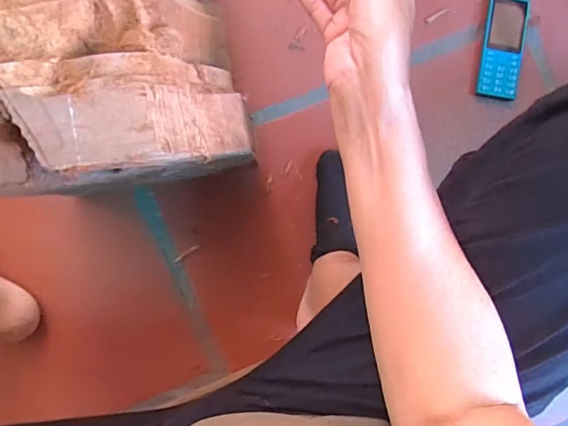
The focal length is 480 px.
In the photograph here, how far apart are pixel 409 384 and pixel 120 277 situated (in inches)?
16.37

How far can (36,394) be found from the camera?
59.6cm

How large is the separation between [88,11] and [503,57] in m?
0.475

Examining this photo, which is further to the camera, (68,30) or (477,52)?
(477,52)

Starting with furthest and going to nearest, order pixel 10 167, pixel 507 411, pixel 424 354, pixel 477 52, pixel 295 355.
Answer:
pixel 477 52
pixel 295 355
pixel 10 167
pixel 424 354
pixel 507 411

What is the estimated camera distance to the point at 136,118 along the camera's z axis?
29.3 cm

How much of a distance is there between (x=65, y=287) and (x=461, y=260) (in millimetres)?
479

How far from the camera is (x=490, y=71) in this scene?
1.873ft

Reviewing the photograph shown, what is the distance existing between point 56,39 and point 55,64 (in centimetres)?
1.6

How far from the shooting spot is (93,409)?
612 mm

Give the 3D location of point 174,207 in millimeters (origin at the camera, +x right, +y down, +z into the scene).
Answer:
(-130, -6, 598)

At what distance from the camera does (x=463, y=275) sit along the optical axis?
285 millimetres

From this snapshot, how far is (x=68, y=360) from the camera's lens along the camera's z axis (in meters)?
0.604

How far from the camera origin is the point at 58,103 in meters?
0.295

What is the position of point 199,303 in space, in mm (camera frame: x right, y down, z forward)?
(-101, 110, 601)

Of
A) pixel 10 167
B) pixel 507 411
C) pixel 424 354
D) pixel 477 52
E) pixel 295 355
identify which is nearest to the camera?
pixel 507 411

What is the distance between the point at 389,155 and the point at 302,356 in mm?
189

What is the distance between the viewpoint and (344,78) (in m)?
0.301

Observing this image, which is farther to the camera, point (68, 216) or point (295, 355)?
point (68, 216)

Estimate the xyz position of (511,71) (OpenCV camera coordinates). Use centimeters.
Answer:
(28.3, -17.6, 56.7)

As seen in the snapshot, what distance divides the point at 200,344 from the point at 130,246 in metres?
0.146

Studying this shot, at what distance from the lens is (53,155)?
0.969 feet

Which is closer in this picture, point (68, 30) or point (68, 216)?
point (68, 30)
